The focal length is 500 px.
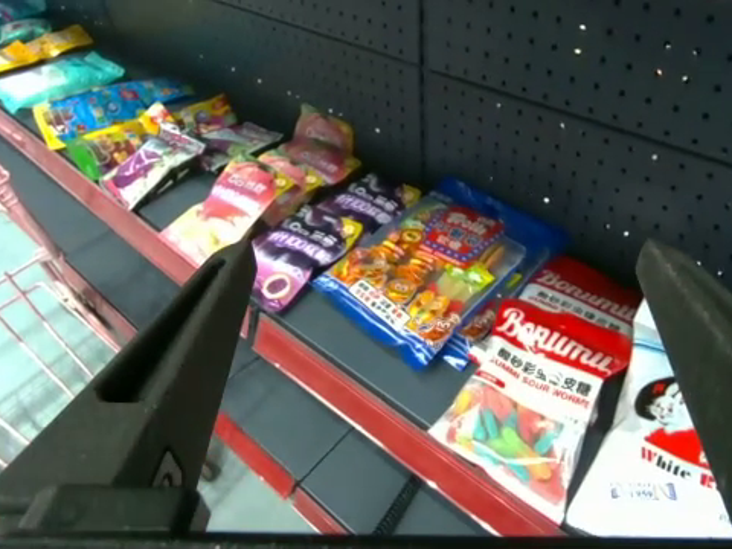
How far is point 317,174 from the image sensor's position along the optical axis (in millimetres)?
716

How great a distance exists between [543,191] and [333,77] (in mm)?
344

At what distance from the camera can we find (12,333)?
1218 millimetres

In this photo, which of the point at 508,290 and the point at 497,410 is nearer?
the point at 497,410

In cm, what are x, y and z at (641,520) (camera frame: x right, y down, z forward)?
(21.0, 18.8, 36.4)

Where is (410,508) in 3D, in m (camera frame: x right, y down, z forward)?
(0.073, 0.371, 0.789)

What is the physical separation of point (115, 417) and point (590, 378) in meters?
0.410

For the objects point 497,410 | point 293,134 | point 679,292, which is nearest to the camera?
point 679,292

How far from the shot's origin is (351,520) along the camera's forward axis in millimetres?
807

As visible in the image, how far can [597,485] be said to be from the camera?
386 mm

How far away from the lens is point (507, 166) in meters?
0.593

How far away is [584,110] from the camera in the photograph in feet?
1.600

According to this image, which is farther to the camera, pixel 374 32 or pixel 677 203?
pixel 374 32

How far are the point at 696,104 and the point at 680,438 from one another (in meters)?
0.286

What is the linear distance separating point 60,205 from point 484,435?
135.6cm

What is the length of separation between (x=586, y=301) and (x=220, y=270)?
1.583 feet

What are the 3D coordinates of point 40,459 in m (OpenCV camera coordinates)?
(-0.044, 0.025, 0.072)

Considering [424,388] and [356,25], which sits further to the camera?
[356,25]

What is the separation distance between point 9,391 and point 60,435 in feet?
4.296

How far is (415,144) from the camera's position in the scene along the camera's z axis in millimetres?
676

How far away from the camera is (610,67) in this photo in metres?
0.451

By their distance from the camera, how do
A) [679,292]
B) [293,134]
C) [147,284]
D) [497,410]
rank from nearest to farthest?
[679,292] → [497,410] → [293,134] → [147,284]

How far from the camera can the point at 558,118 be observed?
1.678 feet
